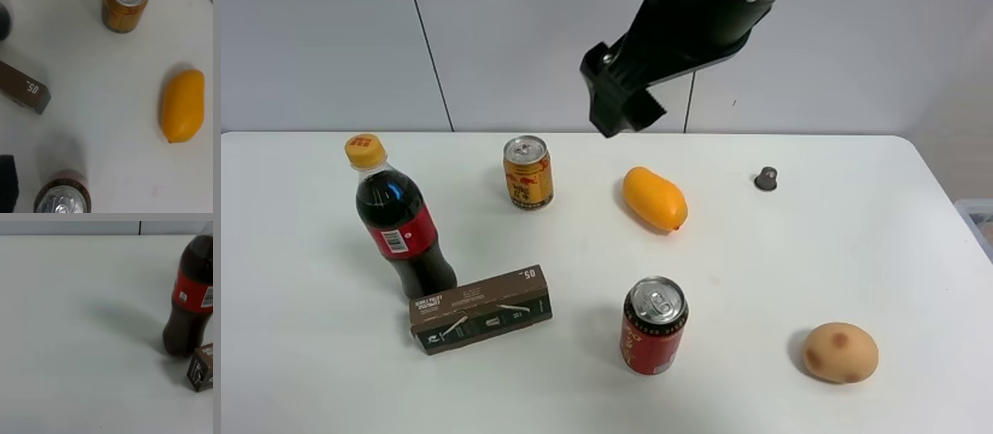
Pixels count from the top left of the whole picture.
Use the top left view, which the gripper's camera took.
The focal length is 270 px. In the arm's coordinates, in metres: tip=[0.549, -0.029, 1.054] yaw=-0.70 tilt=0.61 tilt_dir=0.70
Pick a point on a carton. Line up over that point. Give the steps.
Carton: at (14, 84)
Spot straight below the gripper: (95, 164)
Error right in the picture ≈ -0.108 m
Error up in the picture ≈ 0.102 m
Picture right, in the arm's axes = (cos(yaw), sin(yaw)) = (cos(-0.70), sin(-0.70)) = (0.765, -0.644)
Picture up, in the arm's axes = (-sin(yaw), cos(yaw)) = (0.644, 0.765)
Move = error right × picture right + error up × picture up = -0.108 × (0.765, -0.644) + 0.102 × (0.644, 0.765) = (-0.017, 0.148) m
New position = tip + move = (0.549, -0.029) + (-0.017, 0.148) = (0.532, 0.119) m
Distance to move = √((-0.017)² + 0.148²) = 0.149 m
Lined up before the move (within 0.02 m)? 0.149 ≥ 0.02, so no
